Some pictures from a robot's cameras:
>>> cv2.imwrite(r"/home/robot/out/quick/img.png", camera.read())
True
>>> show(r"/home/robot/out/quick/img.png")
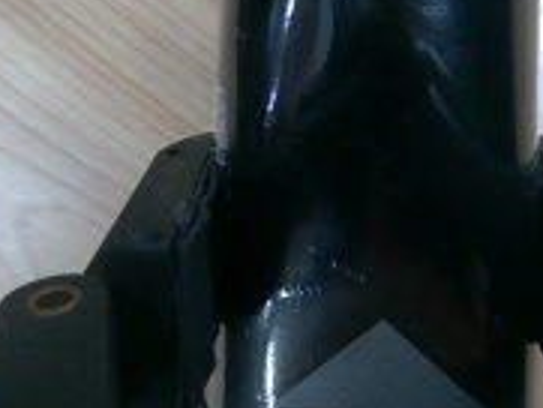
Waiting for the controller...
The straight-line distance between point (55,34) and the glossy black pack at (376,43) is 7.9cm.
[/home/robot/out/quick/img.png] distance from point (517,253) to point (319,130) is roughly 2.9cm
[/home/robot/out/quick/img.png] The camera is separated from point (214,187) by 8.5cm.
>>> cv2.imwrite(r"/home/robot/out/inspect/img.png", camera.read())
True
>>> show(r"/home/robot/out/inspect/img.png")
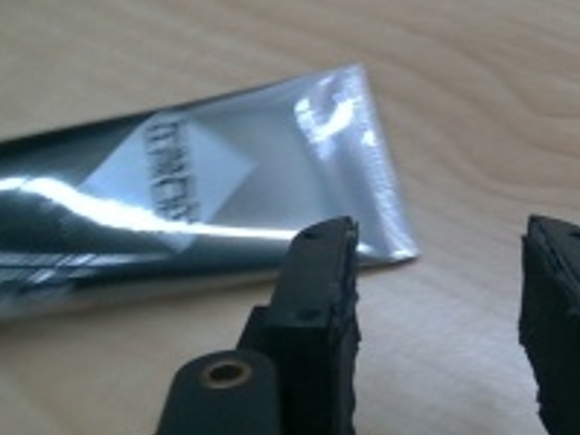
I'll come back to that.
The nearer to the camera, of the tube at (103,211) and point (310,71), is the tube at (103,211).
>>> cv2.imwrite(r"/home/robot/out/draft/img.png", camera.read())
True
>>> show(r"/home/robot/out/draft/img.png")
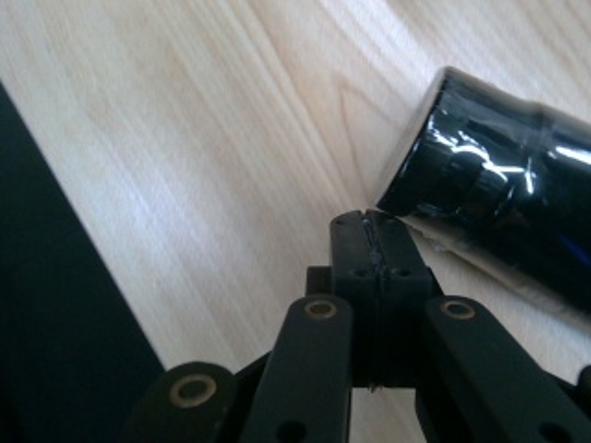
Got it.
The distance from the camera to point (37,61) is 15.0cm.
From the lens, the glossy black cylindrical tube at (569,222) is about 9.0cm away.
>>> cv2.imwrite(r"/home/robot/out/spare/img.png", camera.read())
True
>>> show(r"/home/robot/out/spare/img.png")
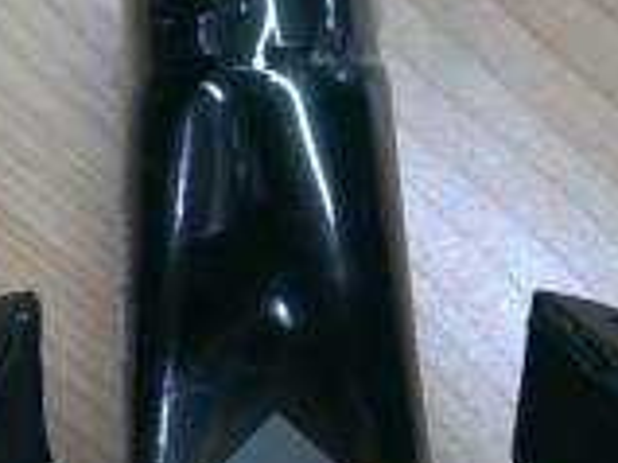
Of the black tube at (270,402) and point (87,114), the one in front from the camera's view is the black tube at (270,402).
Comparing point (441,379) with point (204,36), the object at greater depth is point (441,379).
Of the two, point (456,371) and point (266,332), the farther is point (456,371).
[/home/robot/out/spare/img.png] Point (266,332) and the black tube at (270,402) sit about 0.9cm from each other.
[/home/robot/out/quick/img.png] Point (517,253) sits 7.9cm from the camera.
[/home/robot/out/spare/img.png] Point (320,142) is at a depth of 11.4cm.
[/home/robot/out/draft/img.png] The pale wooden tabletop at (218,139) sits 13.4cm from the camera.
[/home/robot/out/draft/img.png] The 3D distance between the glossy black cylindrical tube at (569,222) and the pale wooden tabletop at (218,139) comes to 10.4cm.
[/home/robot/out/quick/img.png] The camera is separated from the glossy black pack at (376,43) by 7.1cm.
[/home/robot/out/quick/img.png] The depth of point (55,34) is 12.7cm.
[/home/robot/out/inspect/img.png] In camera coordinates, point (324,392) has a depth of 7.6cm.
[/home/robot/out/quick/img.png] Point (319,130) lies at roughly 7.5cm from the camera.
